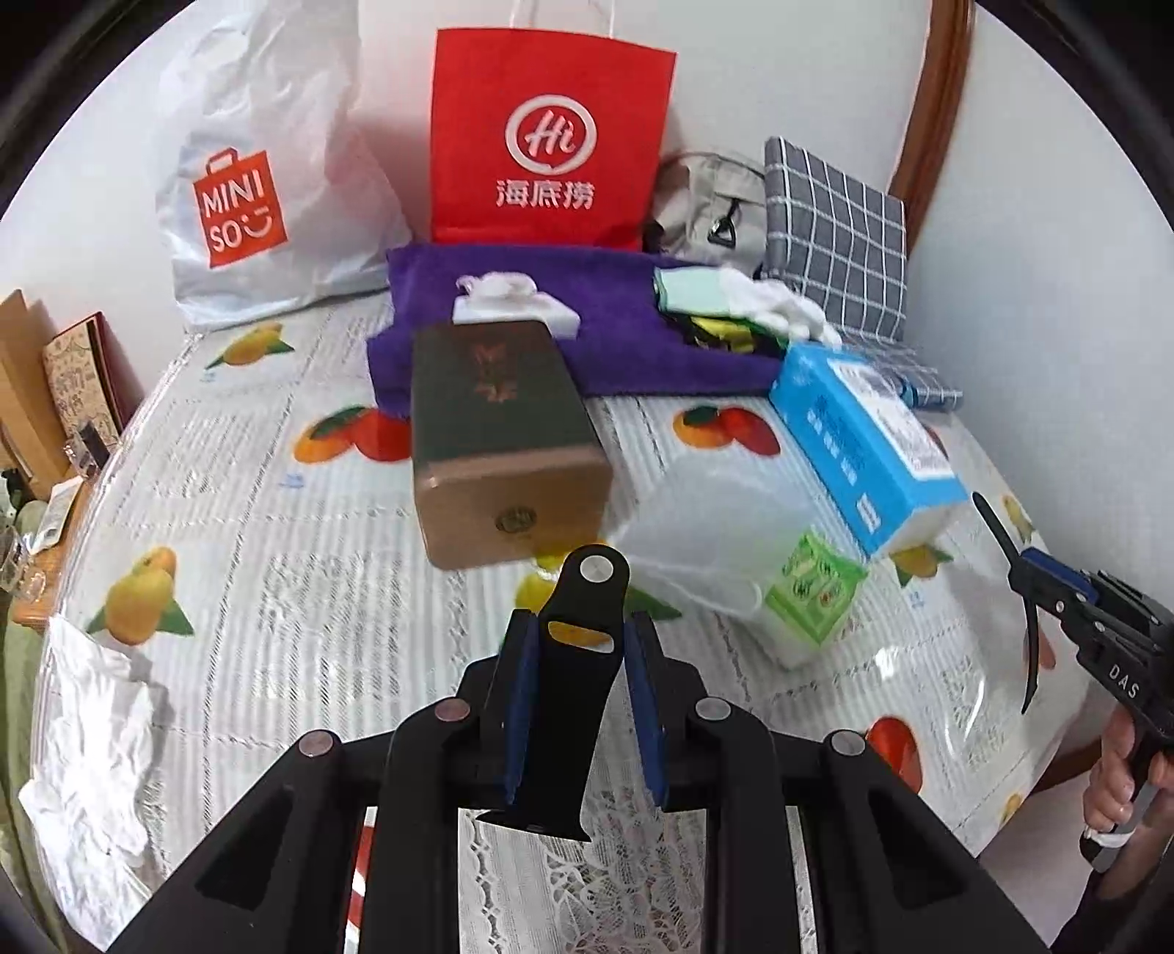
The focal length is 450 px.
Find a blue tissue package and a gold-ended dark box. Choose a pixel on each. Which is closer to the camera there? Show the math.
Blue tissue package: pixel (866, 448), depth ≈ 23.6 cm
Gold-ended dark box: pixel (499, 439), depth ≈ 17.4 cm
Comparison: 17.4 < 23.6
Closer: gold-ended dark box
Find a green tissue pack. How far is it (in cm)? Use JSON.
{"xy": [811, 595], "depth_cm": 19.1}
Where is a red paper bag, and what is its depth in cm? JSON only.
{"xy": [547, 139], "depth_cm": 31.6}
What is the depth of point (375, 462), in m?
0.238
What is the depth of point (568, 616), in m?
0.117
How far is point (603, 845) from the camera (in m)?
0.137
